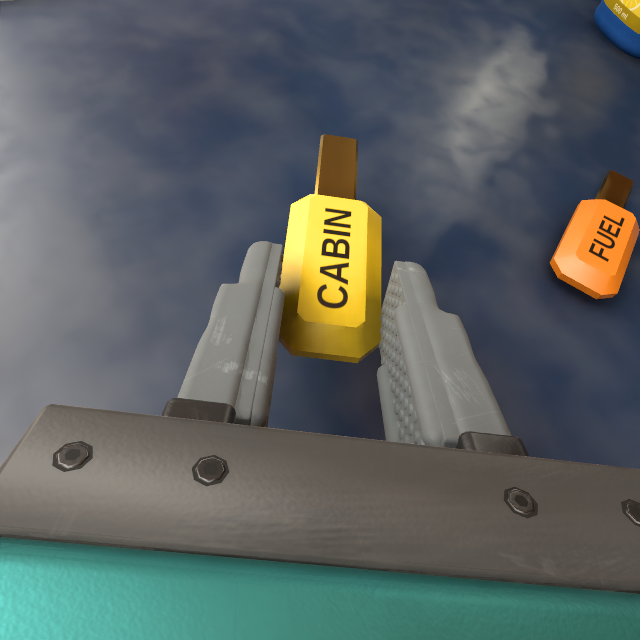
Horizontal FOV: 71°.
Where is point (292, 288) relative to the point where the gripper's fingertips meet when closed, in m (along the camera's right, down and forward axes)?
(-0.013, 0.000, -0.003)

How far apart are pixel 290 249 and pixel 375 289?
0.034 metres

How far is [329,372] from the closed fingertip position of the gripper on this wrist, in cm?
6.0

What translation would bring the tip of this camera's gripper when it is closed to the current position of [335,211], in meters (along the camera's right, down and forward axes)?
(0.002, -0.029, 0.014)

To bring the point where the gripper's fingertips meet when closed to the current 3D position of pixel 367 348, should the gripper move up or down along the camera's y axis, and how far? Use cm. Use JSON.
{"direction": "down", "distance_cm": 2.0}

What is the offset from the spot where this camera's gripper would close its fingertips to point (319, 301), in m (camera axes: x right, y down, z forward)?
(-0.004, 0.005, -0.007)

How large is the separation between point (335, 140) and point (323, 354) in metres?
0.116

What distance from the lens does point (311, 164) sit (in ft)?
0.884

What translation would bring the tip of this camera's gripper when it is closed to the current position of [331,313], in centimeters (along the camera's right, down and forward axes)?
(-0.1, 0.9, -0.9)

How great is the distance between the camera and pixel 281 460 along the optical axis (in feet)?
0.206

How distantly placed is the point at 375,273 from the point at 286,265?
0.032 metres

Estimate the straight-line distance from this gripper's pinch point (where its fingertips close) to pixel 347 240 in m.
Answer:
0.020

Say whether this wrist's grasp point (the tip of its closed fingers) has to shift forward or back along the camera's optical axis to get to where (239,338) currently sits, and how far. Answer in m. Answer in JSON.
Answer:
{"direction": "back", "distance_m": 0.054}

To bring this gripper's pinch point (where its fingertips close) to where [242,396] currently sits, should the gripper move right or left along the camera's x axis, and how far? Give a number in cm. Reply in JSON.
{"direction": "left", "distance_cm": 1.9}

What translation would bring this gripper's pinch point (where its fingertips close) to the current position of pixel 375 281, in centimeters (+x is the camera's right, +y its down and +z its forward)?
(1.5, -0.3, 0.5)

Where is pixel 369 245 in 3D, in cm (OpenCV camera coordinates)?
(1.8, -2.7, 16.3)

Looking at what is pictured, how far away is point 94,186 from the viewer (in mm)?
239

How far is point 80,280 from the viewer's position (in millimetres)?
210

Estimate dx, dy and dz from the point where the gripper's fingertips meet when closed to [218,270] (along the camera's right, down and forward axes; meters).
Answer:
(-0.054, -0.014, 0.070)

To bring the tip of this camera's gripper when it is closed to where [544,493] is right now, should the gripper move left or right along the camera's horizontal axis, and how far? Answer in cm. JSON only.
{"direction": "right", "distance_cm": 2.8}
